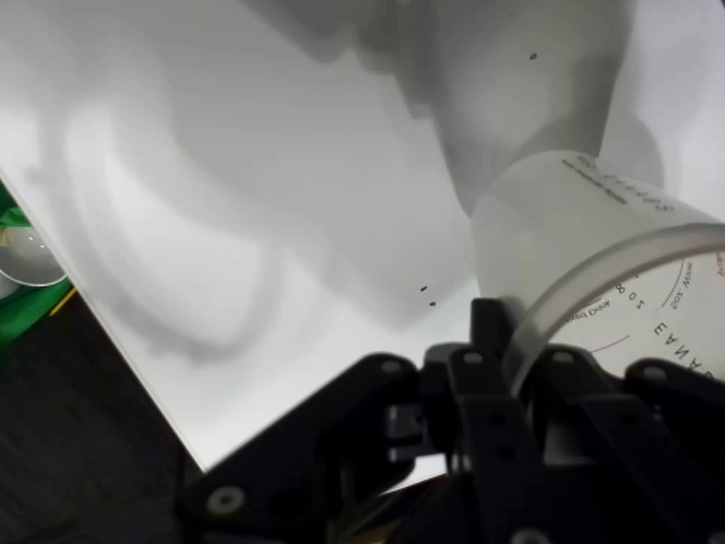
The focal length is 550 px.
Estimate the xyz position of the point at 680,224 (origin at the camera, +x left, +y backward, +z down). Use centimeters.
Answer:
(-7.8, -13.2, -1.2)

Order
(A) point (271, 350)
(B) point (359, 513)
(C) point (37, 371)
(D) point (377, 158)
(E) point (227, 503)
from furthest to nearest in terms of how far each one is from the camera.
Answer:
(C) point (37, 371)
(A) point (271, 350)
(D) point (377, 158)
(B) point (359, 513)
(E) point (227, 503)

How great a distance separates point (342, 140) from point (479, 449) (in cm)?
18.0

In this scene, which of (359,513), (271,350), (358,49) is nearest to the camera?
(359,513)

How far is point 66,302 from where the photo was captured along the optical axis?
1.012m

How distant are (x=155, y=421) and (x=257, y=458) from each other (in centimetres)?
116.4

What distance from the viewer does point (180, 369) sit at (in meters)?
0.287

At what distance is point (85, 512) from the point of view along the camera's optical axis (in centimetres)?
122.6

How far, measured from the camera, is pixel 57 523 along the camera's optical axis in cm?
122.9

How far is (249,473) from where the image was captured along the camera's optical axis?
0.092 meters

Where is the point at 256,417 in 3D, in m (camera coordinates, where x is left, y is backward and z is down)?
(0.058, -0.309, 0.080)

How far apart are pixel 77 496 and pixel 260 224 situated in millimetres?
1201

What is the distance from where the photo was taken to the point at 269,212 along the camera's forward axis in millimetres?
256

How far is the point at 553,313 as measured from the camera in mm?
130

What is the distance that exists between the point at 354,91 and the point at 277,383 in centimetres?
15.7

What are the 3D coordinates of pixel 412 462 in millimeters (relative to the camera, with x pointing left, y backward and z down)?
(-11, -125, 43)

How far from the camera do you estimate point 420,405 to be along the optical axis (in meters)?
0.118

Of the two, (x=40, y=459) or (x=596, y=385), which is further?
(x=40, y=459)

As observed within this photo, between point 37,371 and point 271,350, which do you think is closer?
point 271,350

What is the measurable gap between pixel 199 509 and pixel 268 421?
0.234m

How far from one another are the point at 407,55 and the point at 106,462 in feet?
3.917

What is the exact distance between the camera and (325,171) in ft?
0.819

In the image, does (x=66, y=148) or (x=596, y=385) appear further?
(x=66, y=148)
